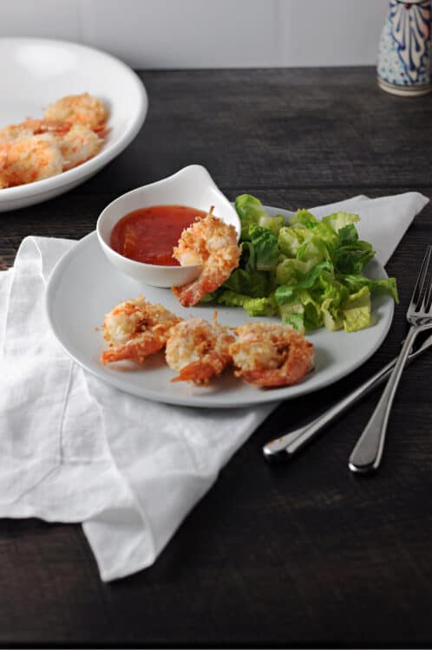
<question>Tell me how far into the scene the green salad sits, measured from the camera.</question>
<answer>0.808 metres</answer>
<question>So how long's the white plate @ (151, 381)?</question>
<answer>0.196 metres</answer>
<question>I need the width of the white dipping bowl.</question>
<answer>0.091 metres</answer>
